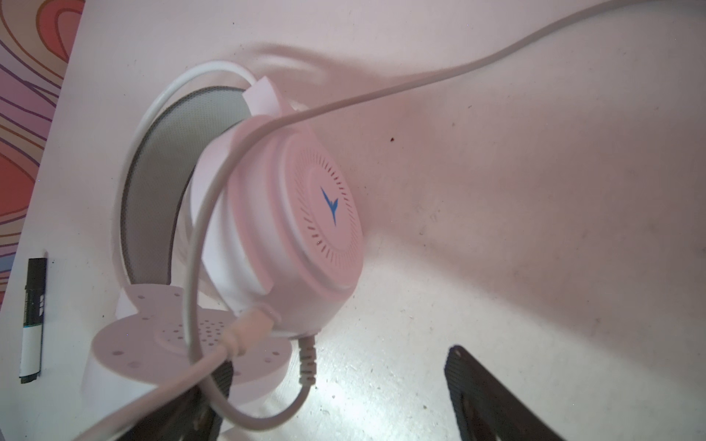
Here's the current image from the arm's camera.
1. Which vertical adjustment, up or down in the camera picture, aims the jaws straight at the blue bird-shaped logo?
up
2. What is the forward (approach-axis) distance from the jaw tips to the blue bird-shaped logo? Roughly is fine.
0.05 m
